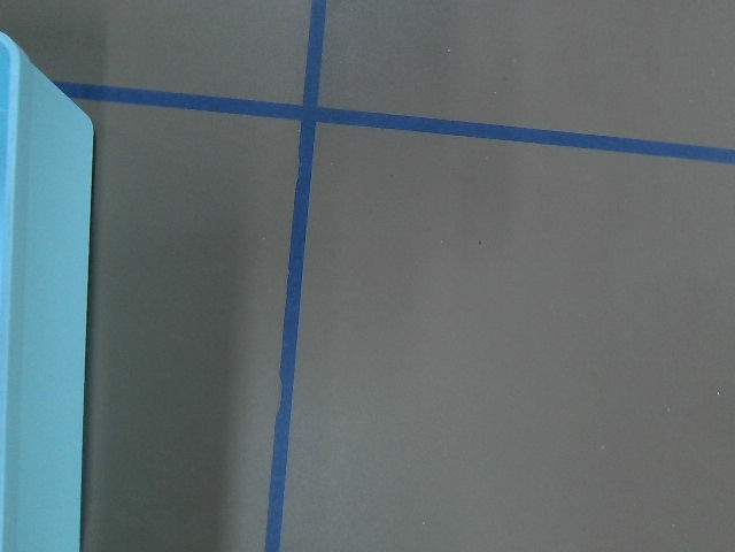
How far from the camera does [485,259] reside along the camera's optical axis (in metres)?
0.39

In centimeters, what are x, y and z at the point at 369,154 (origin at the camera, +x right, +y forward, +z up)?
(0.1, 37.7, 8.5)

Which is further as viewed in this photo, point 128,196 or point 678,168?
point 678,168

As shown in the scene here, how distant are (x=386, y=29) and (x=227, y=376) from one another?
0.27 meters

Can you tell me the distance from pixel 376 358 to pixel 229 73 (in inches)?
8.88

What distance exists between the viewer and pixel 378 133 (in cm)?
37.8

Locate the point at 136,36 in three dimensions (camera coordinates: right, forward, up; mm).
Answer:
(-160, 365, 164)

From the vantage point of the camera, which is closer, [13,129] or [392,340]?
[13,129]

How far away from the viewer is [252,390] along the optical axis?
0.37m

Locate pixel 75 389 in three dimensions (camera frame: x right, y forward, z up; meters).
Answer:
(-0.191, 0.345, -0.075)

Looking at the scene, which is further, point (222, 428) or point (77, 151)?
point (222, 428)

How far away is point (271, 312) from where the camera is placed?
0.37 meters

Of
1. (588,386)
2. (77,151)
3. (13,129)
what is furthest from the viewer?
(588,386)

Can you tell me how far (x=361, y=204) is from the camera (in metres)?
0.38

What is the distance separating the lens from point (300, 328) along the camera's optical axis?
1.234 feet

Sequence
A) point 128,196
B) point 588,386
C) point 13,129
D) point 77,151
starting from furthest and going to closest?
1. point 588,386
2. point 128,196
3. point 77,151
4. point 13,129

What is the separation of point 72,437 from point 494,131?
0.35m

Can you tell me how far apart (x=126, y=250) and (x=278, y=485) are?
7.74 inches

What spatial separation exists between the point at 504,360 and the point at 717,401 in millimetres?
168

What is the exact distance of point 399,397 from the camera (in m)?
0.38

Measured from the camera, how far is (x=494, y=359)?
386 mm

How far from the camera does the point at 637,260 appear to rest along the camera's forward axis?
39.3cm

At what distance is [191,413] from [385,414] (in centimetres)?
13.7
